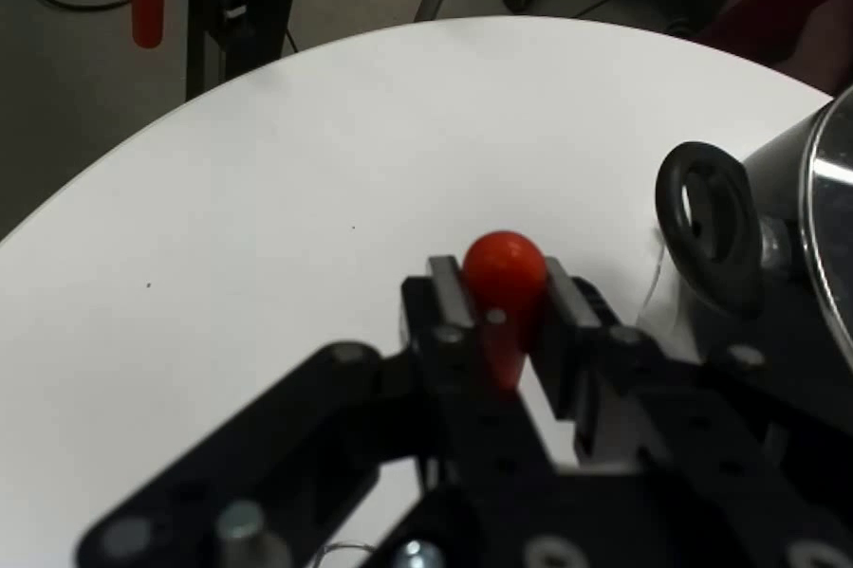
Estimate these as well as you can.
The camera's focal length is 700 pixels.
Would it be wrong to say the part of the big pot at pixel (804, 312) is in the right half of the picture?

no

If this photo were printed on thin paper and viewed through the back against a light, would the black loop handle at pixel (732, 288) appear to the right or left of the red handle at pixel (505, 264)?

left

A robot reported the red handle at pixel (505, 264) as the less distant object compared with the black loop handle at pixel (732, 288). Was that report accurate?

yes

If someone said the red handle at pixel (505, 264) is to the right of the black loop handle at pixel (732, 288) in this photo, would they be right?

no

